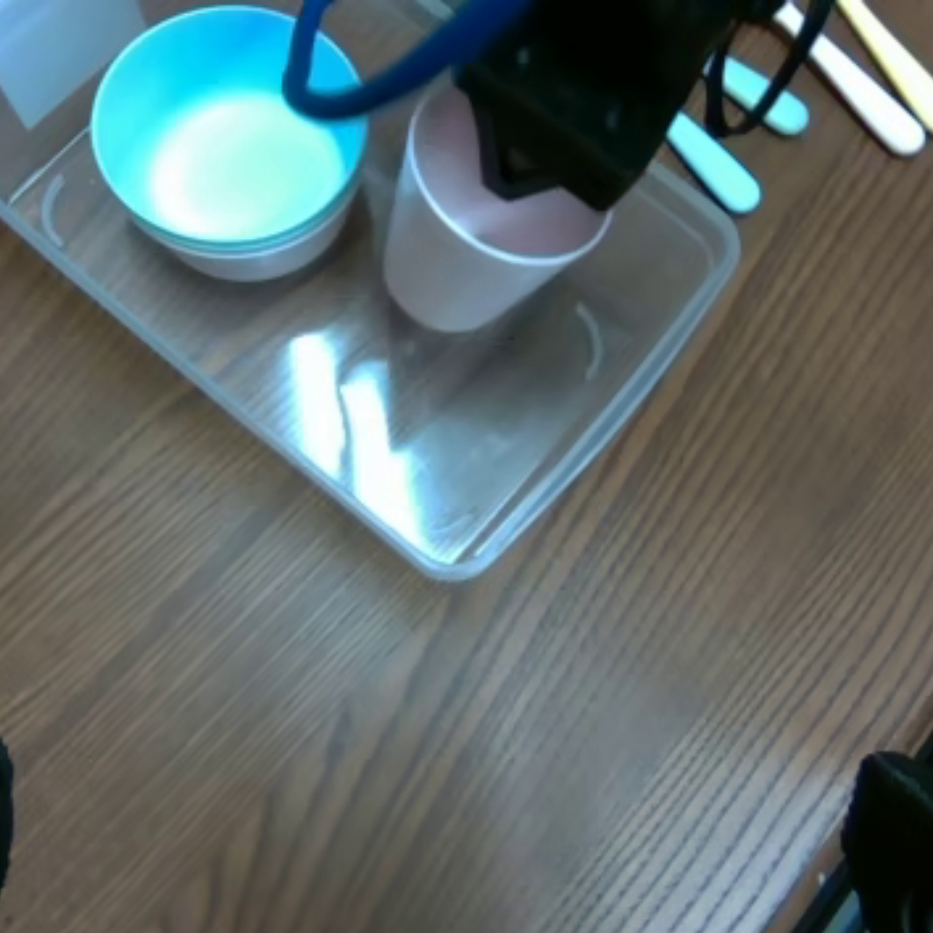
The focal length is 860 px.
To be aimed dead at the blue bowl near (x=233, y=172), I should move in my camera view up.
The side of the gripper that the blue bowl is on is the left.
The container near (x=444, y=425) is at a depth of 16 inches.
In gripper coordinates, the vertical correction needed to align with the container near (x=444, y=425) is 3 inches down.
